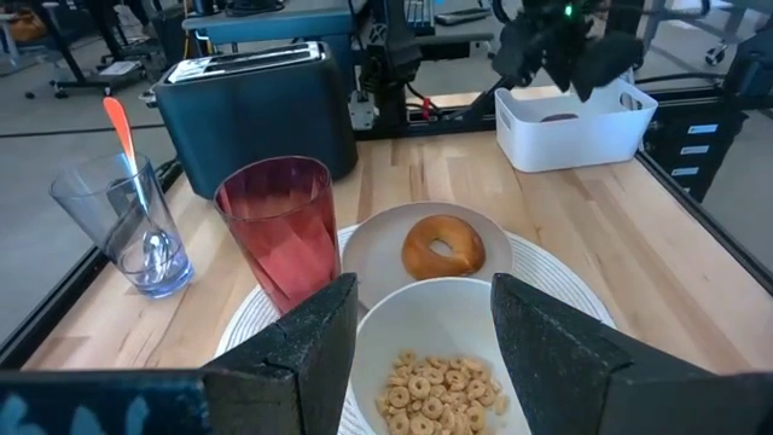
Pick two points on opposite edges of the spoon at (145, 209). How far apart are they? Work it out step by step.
Real size ≈ 18.6 cm
Edges: (119, 101), (162, 277)
Apparent size = √((162 − 119)² + (277 − 101)²) = 181 px
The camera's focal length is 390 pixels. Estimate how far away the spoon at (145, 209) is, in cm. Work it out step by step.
Depth = focal length × real size ÷ apparent size = 390 × 18.6 ÷ 181 = 40.1 cm
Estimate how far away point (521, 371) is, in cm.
8.7
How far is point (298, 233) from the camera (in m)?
0.287
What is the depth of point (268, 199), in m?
0.343
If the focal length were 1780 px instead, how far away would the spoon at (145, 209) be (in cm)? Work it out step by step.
Depth = focal length × real size ÷ apparent size = 1780 × 18.6 ÷ 181 = 182.9 cm
